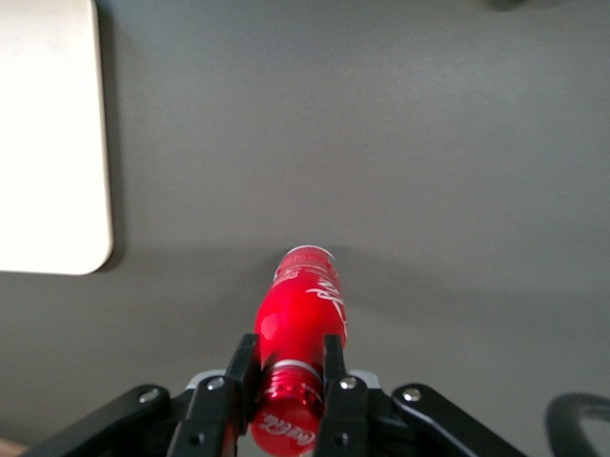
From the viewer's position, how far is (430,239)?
0.33m

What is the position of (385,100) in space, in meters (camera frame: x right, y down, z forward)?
(0.065, -0.110, 0.312)

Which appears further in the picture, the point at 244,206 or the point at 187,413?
the point at 244,206

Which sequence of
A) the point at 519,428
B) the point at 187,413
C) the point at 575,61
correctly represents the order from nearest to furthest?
the point at 187,413 → the point at 575,61 → the point at 519,428

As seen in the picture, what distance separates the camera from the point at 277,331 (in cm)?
16.2

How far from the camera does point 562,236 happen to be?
0.32m

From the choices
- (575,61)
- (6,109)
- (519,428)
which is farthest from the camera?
(519,428)

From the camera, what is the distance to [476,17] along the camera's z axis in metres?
0.30

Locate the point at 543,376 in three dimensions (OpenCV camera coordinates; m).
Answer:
(0.224, 0.142, 0.348)

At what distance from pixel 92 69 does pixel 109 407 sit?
320 millimetres

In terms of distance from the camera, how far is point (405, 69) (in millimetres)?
307

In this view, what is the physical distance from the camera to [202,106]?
32.1 centimetres

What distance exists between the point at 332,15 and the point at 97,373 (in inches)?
16.04

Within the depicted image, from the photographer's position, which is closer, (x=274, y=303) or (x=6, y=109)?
(x=274, y=303)

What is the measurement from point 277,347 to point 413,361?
243mm

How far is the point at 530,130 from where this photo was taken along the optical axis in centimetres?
31.1

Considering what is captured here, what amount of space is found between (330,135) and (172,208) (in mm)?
159

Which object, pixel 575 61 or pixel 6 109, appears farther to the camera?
pixel 6 109

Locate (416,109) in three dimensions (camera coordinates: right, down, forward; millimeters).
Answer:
(91, -102, 312)

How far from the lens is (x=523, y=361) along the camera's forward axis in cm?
34.6

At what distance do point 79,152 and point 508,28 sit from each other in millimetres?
386

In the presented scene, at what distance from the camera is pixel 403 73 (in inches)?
12.12

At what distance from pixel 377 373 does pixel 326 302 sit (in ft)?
0.68
